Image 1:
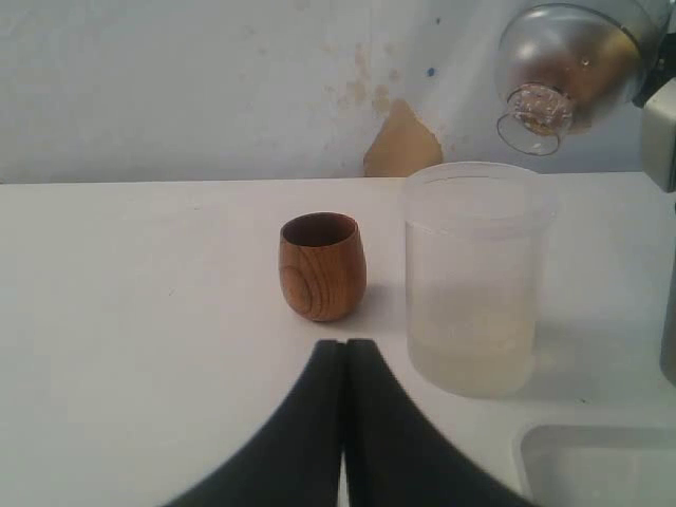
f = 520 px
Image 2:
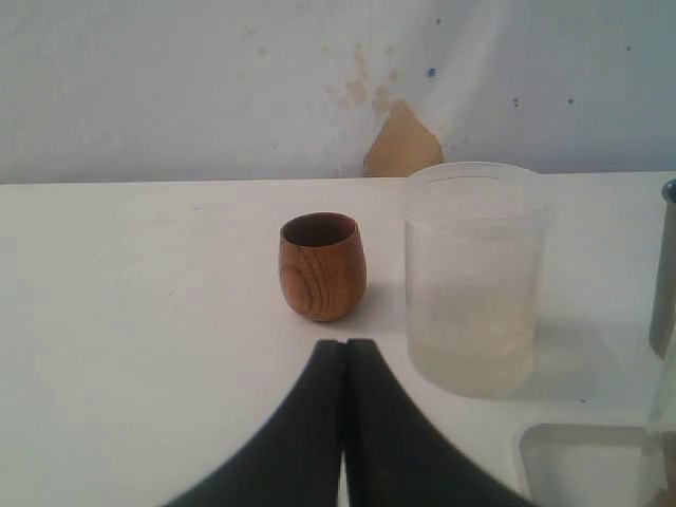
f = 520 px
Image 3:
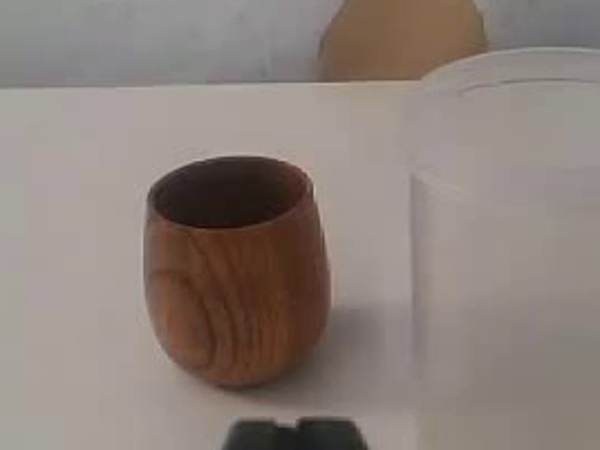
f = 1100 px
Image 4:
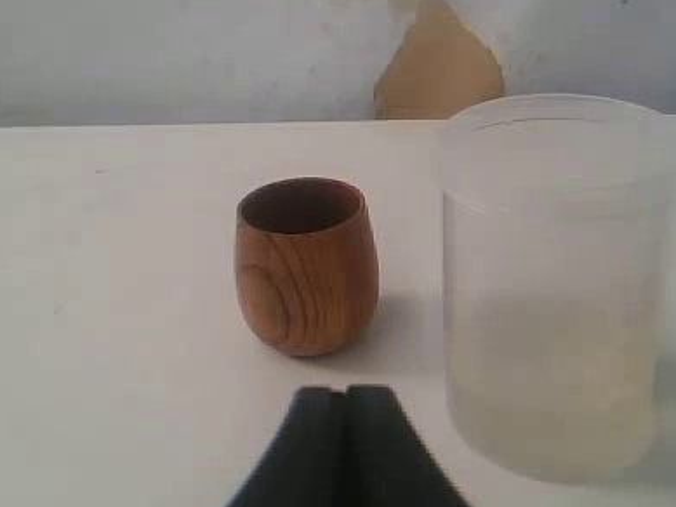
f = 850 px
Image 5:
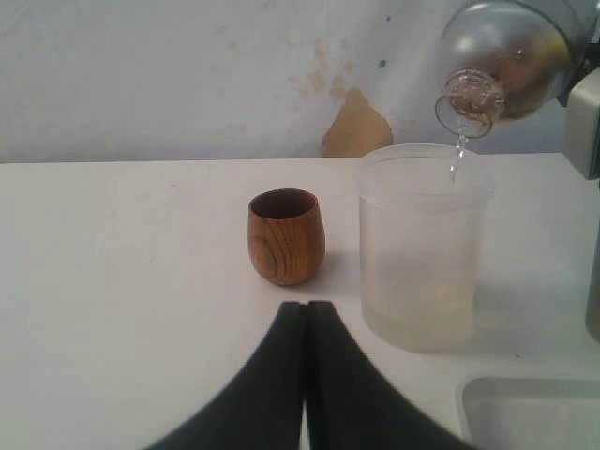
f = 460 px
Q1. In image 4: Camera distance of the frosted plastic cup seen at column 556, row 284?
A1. Estimated at 32.4 centimetres.

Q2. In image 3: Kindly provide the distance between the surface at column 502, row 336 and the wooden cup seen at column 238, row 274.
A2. They're about 10.8 centimetres apart.

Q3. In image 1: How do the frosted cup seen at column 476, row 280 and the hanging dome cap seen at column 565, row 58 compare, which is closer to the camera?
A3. The hanging dome cap, it seems.

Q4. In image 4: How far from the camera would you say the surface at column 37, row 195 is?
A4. Its depth is about 62.0 centimetres.

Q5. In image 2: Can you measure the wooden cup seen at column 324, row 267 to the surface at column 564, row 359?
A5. They're about 19.3 centimetres apart.

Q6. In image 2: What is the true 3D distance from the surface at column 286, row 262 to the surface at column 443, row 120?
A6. I get 36.1 centimetres.

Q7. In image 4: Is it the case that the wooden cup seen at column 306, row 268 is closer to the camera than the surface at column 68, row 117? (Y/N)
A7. Y

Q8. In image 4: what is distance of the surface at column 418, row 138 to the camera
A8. 67.3 centimetres or so.

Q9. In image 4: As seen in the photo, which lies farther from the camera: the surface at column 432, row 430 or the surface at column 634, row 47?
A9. The surface at column 634, row 47 is further away.

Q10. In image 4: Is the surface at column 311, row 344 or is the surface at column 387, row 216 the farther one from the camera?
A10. the surface at column 387, row 216

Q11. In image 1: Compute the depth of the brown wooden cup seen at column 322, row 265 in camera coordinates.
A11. Approximately 40.2 centimetres.

